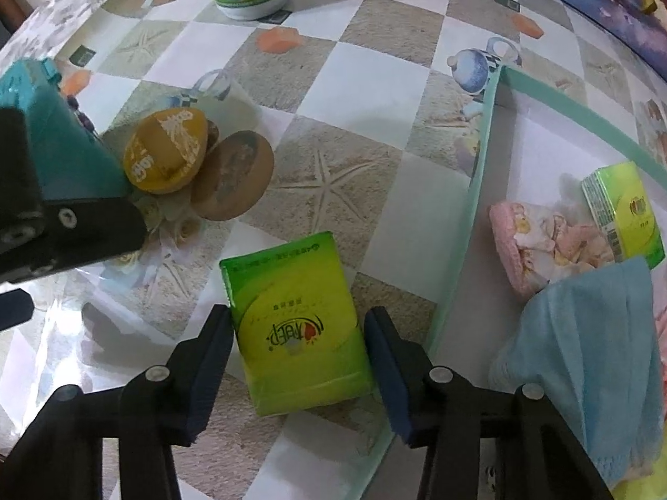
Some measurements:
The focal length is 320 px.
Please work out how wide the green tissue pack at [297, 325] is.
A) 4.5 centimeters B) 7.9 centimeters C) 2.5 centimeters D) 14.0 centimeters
A) 4.5 centimeters
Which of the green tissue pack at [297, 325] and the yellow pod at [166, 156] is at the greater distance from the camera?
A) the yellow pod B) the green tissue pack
A) the yellow pod
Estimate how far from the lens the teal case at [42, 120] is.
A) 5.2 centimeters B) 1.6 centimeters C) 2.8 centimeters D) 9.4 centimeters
D) 9.4 centimeters
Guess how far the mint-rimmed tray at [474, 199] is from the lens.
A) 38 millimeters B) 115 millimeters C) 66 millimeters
B) 115 millimeters
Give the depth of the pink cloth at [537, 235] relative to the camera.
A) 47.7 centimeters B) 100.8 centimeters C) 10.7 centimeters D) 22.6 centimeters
C) 10.7 centimeters
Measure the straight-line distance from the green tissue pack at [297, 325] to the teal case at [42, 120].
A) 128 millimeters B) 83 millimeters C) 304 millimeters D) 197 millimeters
A) 128 millimeters
